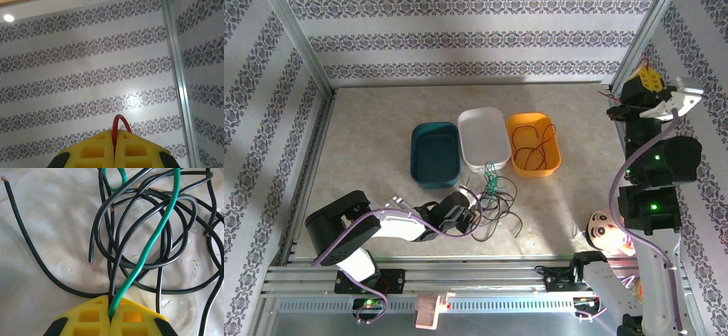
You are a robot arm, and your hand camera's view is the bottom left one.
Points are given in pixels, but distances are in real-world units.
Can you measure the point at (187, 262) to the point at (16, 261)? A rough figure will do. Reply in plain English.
They're about 0.13 metres apart.
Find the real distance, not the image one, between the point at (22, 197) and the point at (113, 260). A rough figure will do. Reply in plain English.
Just about 0.10 metres.
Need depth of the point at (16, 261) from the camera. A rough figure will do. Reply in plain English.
Depth: 0.10 metres.
